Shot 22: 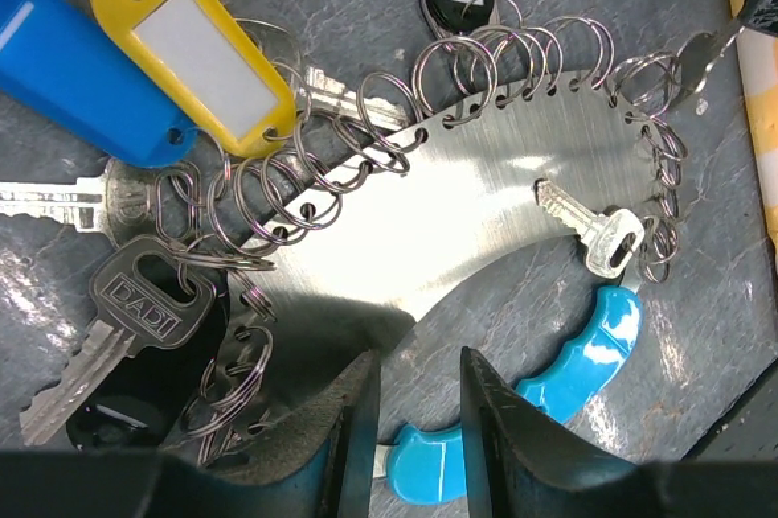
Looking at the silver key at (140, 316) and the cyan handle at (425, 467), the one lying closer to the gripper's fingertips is the cyan handle.
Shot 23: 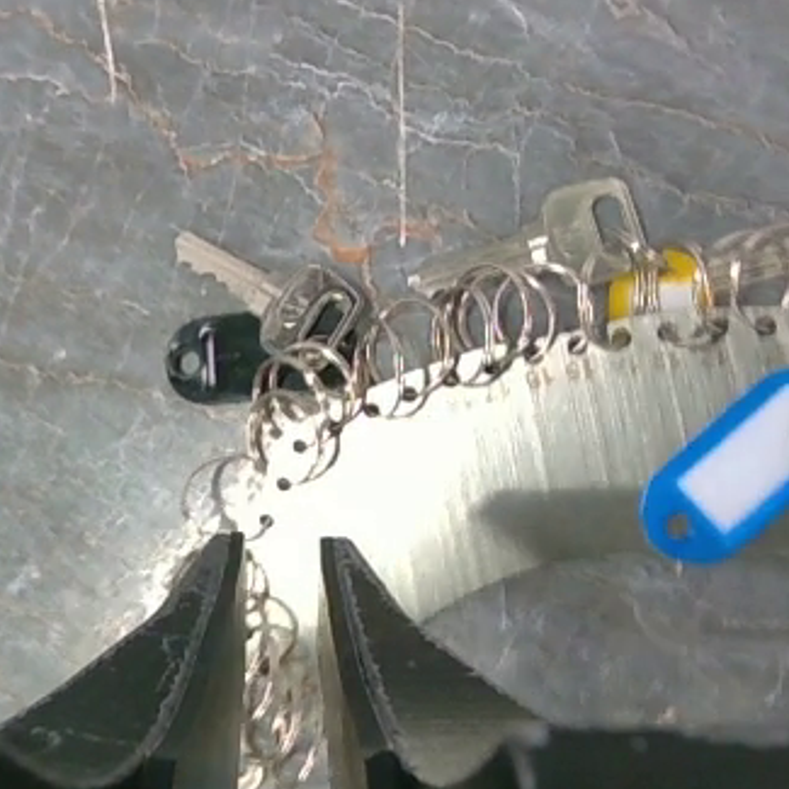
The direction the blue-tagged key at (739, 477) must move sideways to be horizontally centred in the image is left.
